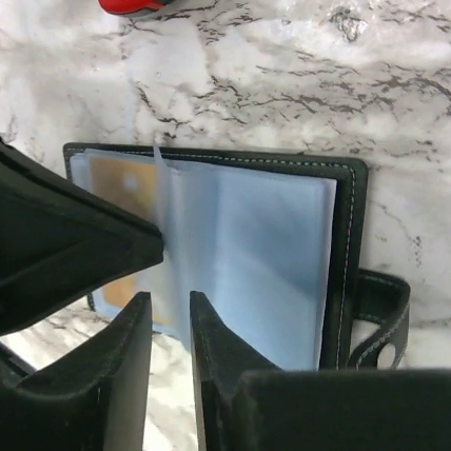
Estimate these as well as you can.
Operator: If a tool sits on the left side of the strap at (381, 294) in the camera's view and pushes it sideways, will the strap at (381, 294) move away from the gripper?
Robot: yes
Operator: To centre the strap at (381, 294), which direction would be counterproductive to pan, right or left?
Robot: left
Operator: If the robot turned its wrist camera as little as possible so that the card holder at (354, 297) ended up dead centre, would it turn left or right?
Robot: right
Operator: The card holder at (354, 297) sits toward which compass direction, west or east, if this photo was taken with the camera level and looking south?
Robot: west
